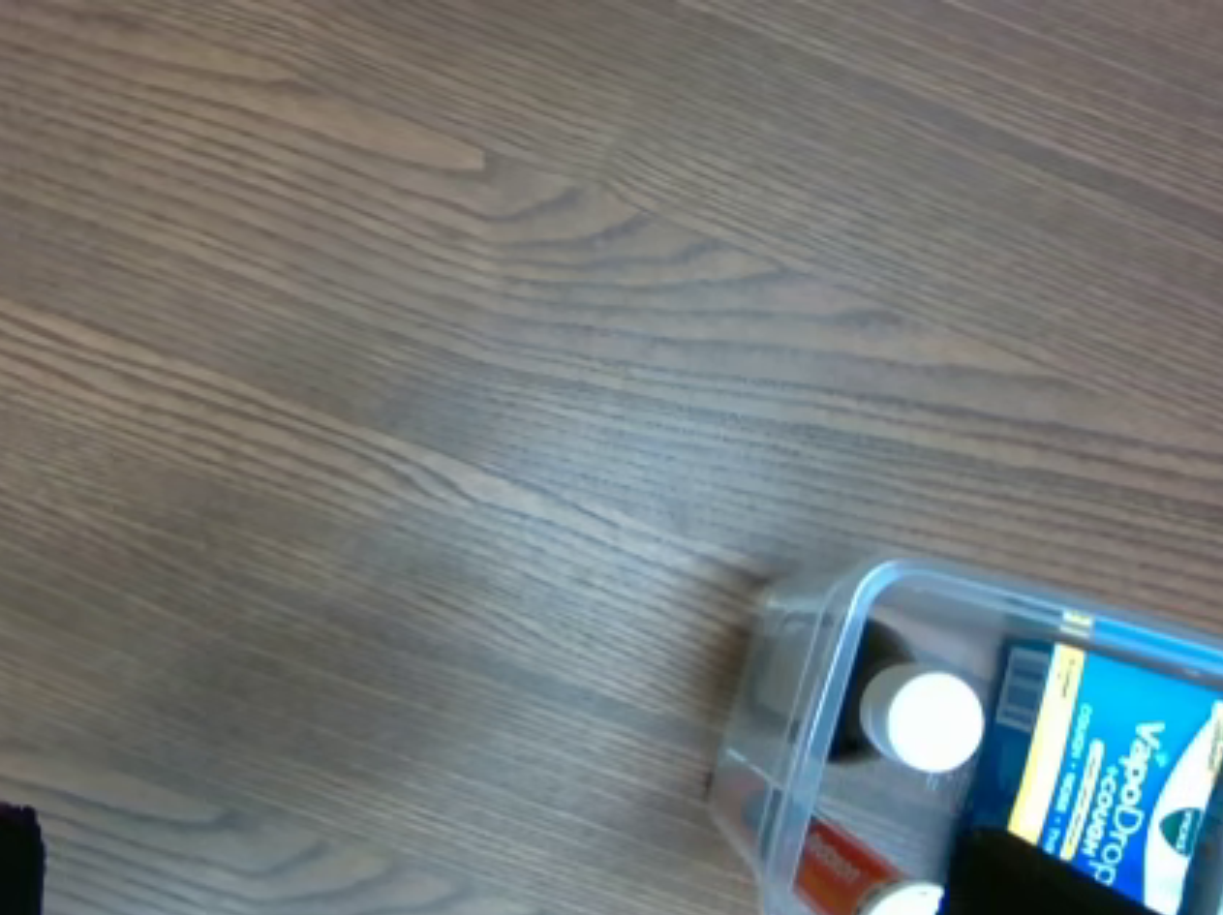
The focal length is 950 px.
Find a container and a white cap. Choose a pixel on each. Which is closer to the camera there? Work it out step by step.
Container: at (945, 628), depth ≈ 39.8 cm
White cap: at (922, 707), depth ≈ 27.6 cm
Comparison: 27.6 < 39.8
Answer: white cap
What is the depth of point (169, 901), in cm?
37.0
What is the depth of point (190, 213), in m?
0.37
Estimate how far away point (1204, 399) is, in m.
0.41
